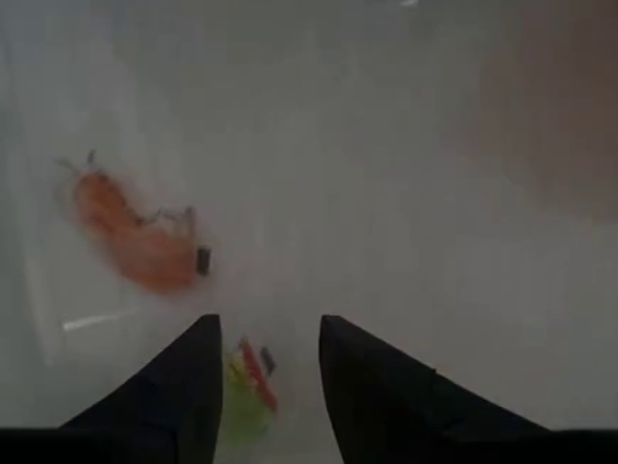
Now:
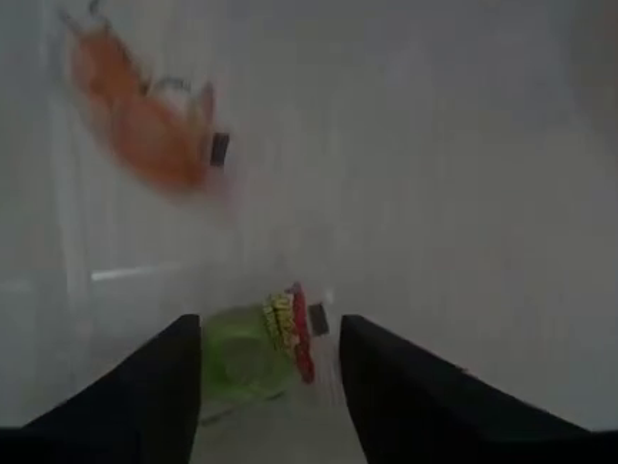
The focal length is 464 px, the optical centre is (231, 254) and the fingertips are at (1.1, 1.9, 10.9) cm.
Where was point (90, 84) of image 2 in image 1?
[90, 216]
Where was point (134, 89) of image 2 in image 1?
[130, 221]
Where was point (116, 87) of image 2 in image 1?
[113, 219]
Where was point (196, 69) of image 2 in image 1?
[182, 198]
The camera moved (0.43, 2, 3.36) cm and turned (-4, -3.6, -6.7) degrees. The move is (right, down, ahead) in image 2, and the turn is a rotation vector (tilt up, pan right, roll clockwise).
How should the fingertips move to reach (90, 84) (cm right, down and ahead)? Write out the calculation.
In image 1: (90, 216)
Lens distortion: small
With the camera's turn undone = (90, 216) rotated by (4, 3.6, 6.7) degrees = (127, 170)
Shift in y = 170 − 84 = 86 px
Pixels from centre = 170 − 254 = -84 px
Depth = (focal length × move down − pixels from centre × move ahead) / shift = (464 × 2 − (-84) × 3.36) / 86 = (928 − (-282.24)) / 86 = 1210.24 / 86 = 14.1 cm
Right of the camera = (x − centre x) × depth / focal length = (90 − 231) × 14.1 / 464 = -4.3 cm
Down from the camera = (y − centre y) × depth / focal length = (84 − 254) × 14.1 / 464 = -5.2 cm
From the fingertips = (right, down, depth) − fingertips = (-4.3, -5.2, 14.1) − (1.1, 1.9, 10.9) = (-5.4, -7.1, 3.2) cm
Between the fingers? no
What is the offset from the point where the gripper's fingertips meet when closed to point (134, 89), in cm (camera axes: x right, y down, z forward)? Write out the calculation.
In image 1: (130, 221)
Lens distortion: small
With the camera's turn undone = (130, 221) rotated by (4, 3.6, 6.7) degrees = (166, 179)
Shift in y = 179 − 89 = 90 px
Pixels from centre = 179 − 254 = -75 px
Depth = (focal length × move down − pixels from centre × move ahead) / shift = (464 × 2 − (-75) × 3.36) / 90 = (928 − (-252)) / 90 = 1180 / 90 = 13.1 cm
Right of the camera = (x − centre x) × depth / focal length = (134 − 231) × 13.1 / 464 = -2.7 cm
Down from the camera = (y − centre y) × depth / focal length = (89 − 254) × 13.1 / 464 = -4.7 cm
From the fingertips = (right, down, depth) − fingertips = (-2.7, -4.7, 13.1) − (1.1, 1.9, 10.9) = (-3.8, -6.6, 2.2) cm
Between the fingers? no
